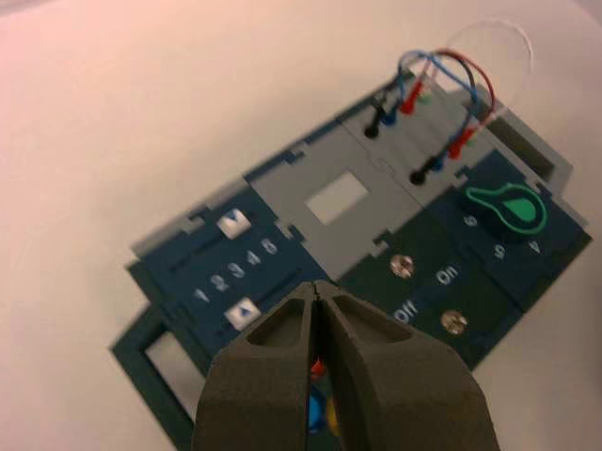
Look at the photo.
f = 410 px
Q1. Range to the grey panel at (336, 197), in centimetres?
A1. 32.4

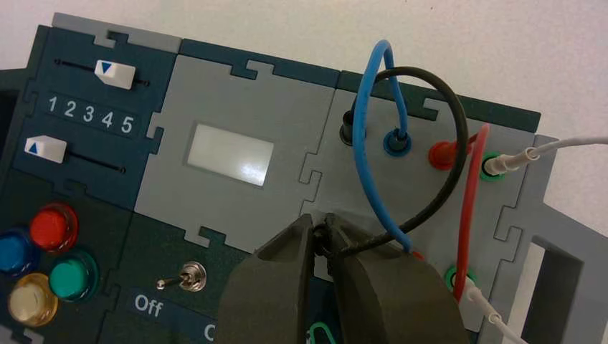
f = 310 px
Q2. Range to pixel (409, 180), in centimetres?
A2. 15.3

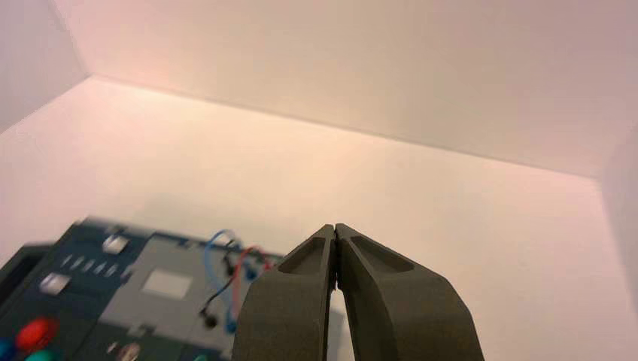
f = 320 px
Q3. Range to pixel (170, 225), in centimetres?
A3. 49.9

